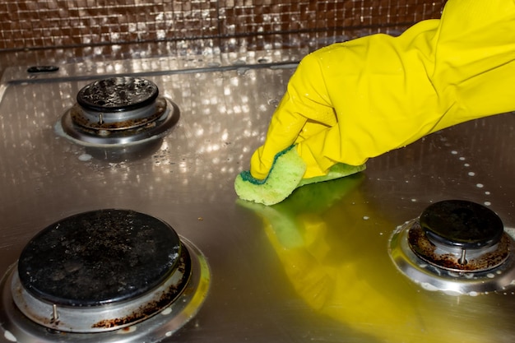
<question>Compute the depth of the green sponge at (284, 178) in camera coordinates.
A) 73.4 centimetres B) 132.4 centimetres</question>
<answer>A</answer>
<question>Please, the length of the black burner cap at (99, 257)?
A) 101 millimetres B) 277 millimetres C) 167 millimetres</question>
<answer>A</answer>
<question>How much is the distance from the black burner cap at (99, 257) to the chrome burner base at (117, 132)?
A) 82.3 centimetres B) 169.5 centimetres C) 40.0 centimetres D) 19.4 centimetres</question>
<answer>D</answer>
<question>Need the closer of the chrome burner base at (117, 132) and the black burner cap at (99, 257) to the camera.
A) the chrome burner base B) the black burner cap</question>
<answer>B</answer>
